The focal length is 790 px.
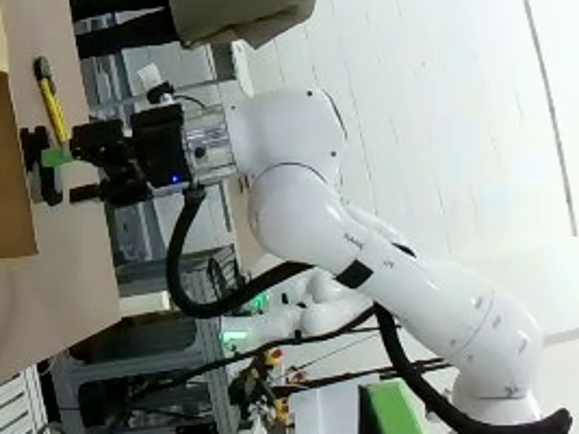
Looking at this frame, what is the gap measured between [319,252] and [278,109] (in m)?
0.174

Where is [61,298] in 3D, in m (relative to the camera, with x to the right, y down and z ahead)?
(-0.287, 0.105, 0.968)

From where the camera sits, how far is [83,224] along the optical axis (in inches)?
43.48

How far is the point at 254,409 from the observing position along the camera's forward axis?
9.210ft

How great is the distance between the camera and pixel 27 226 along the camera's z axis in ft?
2.386

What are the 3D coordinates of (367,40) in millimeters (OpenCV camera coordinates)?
(435, -934, 4137)

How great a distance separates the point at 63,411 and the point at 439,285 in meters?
2.133

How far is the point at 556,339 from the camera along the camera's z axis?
4118 mm

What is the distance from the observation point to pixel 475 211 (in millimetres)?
4144

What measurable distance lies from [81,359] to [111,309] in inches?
64.42

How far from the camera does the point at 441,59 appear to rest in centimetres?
410.4

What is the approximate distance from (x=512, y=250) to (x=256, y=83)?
1644 millimetres

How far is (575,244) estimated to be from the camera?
4083mm

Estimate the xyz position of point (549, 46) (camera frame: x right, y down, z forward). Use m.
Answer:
(1.424, -0.889, 4.030)

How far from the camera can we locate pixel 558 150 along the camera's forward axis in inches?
160.01

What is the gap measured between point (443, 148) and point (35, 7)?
3.313 meters

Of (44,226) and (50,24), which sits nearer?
(44,226)

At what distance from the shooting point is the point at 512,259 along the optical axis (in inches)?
162.72

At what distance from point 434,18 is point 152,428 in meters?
2.595
